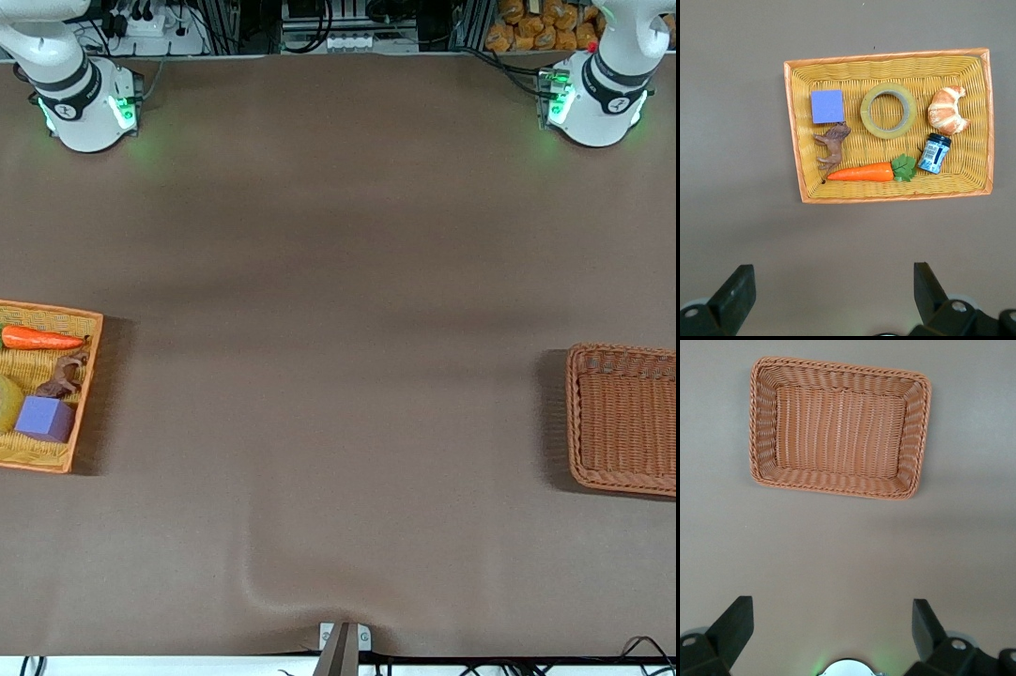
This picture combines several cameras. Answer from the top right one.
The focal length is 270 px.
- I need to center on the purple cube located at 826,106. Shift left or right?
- Left.
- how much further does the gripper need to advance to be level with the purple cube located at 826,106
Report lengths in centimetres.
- 37.0 cm.
